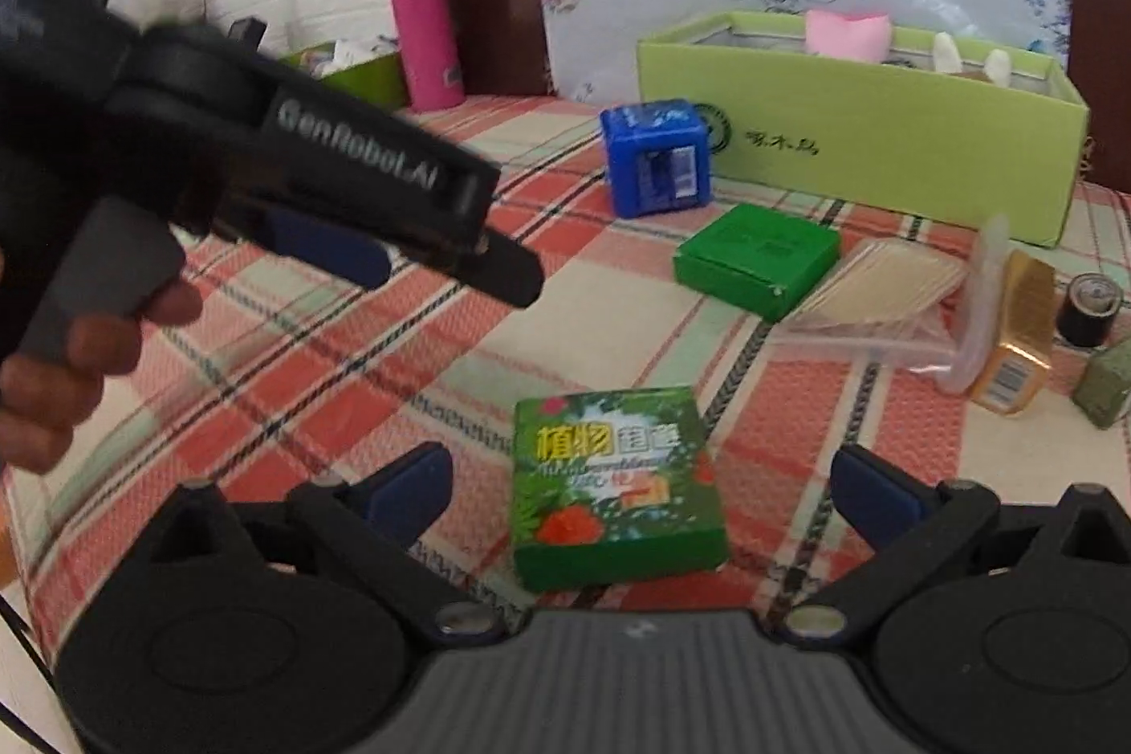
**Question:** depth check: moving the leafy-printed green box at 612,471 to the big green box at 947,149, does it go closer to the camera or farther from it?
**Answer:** Farther.

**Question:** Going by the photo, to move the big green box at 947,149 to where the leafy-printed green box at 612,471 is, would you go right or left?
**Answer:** Left.

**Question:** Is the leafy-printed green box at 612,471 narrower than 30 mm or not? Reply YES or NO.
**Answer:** NO.

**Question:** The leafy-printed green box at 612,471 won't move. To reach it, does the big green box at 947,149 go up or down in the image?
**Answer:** Down.

